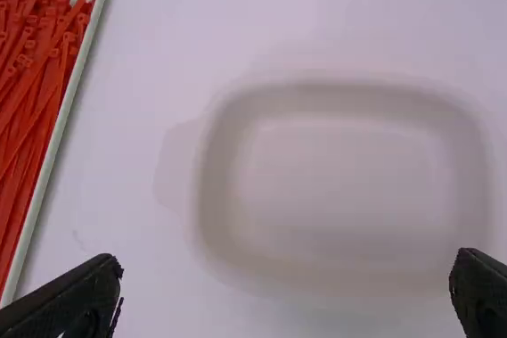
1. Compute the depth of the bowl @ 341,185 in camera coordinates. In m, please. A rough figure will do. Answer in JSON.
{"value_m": 0.25}
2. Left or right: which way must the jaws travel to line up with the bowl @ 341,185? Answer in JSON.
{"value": "right"}
